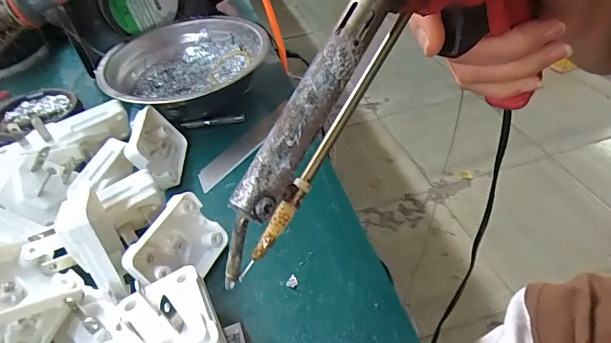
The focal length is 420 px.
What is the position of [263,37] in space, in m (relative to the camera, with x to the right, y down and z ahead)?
(-0.033, -0.106, 0.333)

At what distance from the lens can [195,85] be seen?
1.163 ft

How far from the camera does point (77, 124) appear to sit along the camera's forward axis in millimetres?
276

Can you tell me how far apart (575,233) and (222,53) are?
1130mm

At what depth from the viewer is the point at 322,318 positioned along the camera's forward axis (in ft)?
0.650

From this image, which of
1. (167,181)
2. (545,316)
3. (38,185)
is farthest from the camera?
(545,316)

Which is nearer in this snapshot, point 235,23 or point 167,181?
point 167,181

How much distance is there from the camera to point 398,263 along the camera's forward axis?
1.052 meters

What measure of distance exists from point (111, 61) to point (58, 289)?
0.740ft

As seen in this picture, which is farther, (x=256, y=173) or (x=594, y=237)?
(x=594, y=237)

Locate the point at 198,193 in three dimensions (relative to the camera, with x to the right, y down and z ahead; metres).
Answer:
(-0.068, 0.014, 0.268)

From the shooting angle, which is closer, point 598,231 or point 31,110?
point 31,110

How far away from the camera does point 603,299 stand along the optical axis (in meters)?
0.331

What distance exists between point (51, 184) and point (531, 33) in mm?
258

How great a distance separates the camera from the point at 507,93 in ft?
0.728

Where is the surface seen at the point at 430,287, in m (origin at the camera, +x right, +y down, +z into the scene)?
(0.304, 0.282, 1.017)

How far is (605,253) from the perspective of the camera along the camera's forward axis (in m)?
1.088

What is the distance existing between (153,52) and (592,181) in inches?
51.48

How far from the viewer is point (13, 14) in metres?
0.297

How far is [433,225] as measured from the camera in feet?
3.751

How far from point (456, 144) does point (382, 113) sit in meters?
0.397

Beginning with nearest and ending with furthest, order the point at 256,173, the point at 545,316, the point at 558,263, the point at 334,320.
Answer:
the point at 256,173
the point at 334,320
the point at 545,316
the point at 558,263

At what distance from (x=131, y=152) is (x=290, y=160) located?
0.156 meters
